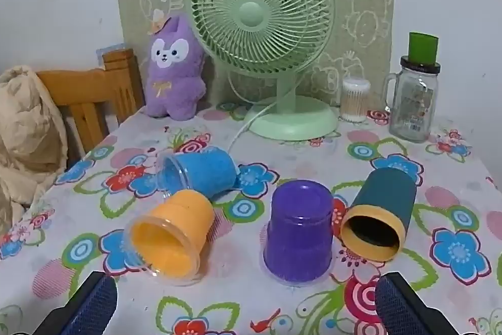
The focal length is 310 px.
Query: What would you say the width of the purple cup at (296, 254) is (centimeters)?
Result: 5.9 cm, roughly.
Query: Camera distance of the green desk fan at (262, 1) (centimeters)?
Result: Roughly 35.6 cm from the viewpoint.
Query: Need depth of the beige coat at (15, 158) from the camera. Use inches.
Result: About 25.6 in.
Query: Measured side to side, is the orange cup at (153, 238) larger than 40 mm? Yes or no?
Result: Yes
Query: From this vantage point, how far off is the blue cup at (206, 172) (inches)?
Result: Around 14.3 in.
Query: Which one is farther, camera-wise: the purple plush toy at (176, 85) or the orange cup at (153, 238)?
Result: The purple plush toy, I'd say.
